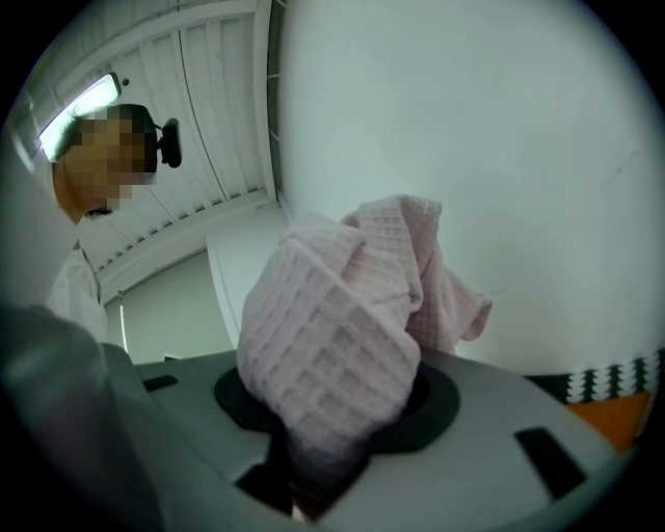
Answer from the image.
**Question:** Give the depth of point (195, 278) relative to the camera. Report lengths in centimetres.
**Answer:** approx. 164.4 cm

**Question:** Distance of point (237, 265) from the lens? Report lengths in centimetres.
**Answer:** approx. 157.7 cm

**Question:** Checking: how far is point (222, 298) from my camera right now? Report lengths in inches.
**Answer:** approx. 56.0 in

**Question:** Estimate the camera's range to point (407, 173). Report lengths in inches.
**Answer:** approx. 15.1 in

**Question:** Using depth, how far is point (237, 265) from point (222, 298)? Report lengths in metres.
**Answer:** approx. 0.391 m

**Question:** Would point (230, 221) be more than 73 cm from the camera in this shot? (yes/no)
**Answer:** yes

